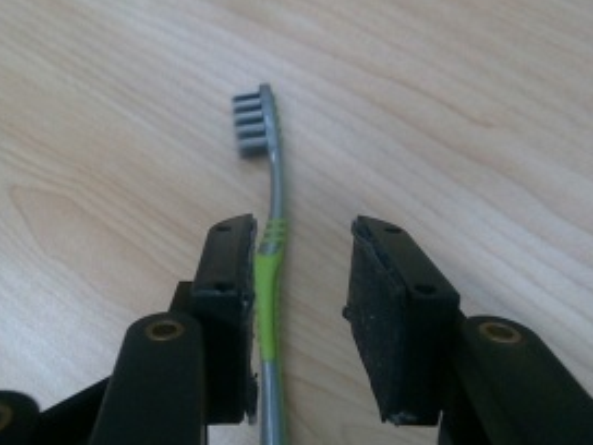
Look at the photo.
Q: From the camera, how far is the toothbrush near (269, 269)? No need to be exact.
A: 169mm
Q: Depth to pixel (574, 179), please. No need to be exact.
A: 193mm
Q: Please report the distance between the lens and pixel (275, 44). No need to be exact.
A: 204mm
